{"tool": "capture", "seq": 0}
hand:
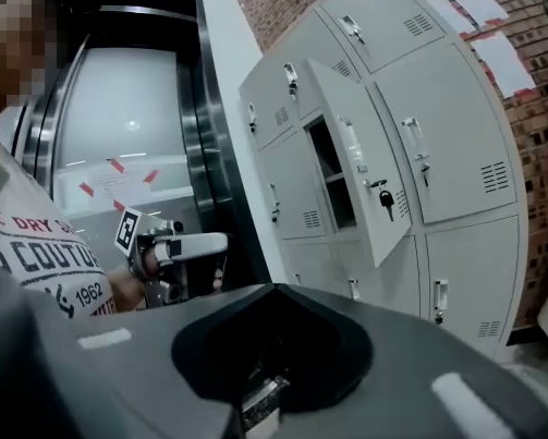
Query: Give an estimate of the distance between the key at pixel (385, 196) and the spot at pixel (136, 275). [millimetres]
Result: 397
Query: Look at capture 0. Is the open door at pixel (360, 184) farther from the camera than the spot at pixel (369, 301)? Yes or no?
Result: no
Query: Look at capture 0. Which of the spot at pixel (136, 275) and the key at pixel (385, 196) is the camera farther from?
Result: key at pixel (385, 196)
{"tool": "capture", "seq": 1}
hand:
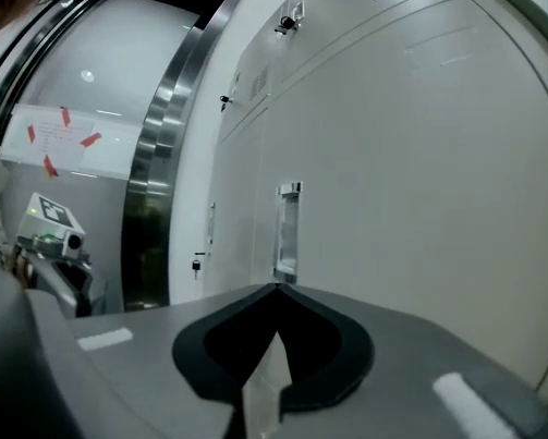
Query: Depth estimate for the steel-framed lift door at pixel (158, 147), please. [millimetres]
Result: 396
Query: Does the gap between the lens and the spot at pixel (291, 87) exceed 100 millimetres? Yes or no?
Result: yes
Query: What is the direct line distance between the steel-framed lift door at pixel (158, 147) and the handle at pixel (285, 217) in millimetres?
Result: 454
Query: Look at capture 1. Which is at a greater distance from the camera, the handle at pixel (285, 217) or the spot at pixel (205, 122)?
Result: spot at pixel (205, 122)
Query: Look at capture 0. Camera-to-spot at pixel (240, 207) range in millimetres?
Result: 744
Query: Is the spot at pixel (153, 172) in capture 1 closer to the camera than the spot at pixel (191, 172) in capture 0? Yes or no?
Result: yes
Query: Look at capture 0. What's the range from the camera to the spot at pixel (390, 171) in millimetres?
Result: 335
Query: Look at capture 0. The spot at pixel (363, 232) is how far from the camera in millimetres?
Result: 252
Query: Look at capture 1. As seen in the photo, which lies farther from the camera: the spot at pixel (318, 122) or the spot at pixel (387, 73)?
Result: spot at pixel (318, 122)
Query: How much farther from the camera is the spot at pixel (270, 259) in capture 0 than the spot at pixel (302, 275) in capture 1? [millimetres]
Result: 649
